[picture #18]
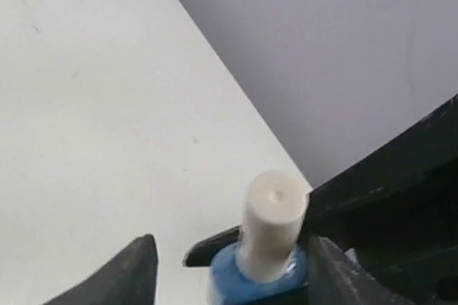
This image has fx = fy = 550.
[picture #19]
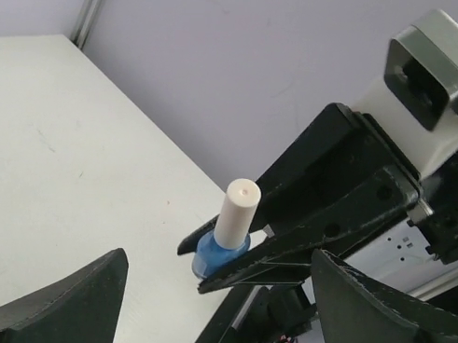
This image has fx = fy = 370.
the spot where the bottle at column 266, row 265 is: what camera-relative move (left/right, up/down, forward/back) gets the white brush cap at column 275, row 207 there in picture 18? 0.0 inches left, 0.7 inches down and 1.0 inches forward
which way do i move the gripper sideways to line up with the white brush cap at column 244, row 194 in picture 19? right
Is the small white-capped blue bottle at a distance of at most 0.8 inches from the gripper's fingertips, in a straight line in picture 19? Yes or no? no
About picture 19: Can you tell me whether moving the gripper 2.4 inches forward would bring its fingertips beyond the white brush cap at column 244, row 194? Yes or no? yes
